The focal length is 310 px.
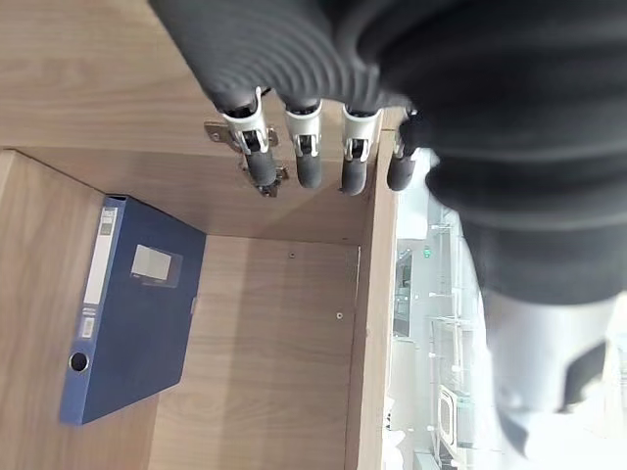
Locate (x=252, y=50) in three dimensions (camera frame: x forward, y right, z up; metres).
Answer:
(0.068, -0.015, 0.045)

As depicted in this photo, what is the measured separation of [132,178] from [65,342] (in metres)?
0.178

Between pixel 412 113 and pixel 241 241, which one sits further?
pixel 241 241

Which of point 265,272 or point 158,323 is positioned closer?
point 158,323

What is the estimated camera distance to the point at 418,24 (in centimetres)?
5.0

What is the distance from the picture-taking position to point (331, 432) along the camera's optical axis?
0.474 m

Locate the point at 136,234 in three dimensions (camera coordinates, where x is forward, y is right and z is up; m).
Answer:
(0.365, -0.217, 0.022)

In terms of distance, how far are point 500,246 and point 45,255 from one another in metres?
0.379

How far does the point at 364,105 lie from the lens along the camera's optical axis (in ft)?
0.251

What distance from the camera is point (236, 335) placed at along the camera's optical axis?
513 mm

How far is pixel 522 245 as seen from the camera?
69 millimetres

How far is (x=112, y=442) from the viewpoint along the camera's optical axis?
387 millimetres

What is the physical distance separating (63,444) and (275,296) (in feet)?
1.000

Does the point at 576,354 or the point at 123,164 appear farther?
the point at 123,164

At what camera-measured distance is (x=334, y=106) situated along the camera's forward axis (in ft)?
0.639

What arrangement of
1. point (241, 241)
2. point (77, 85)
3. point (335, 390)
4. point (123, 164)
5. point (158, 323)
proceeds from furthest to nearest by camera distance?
point (241, 241), point (335, 390), point (158, 323), point (123, 164), point (77, 85)

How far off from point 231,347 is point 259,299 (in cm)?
9.0

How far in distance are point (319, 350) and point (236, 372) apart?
0.141 m

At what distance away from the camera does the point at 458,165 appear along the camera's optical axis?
0.064 m

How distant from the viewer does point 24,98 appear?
228 mm

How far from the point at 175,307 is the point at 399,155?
430mm

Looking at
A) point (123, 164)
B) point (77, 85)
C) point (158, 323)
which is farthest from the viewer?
point (158, 323)

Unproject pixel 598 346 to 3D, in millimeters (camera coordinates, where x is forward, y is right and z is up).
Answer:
(76, 69, -23)
